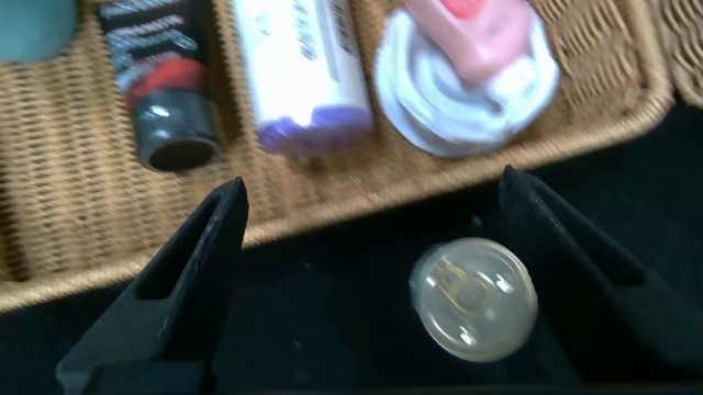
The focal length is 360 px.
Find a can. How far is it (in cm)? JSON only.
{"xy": [473, 298], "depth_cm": 19.8}
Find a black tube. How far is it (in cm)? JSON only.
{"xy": [165, 81], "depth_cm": 18.8}
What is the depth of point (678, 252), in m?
0.24
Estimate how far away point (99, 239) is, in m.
0.23
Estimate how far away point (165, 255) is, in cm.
8.6
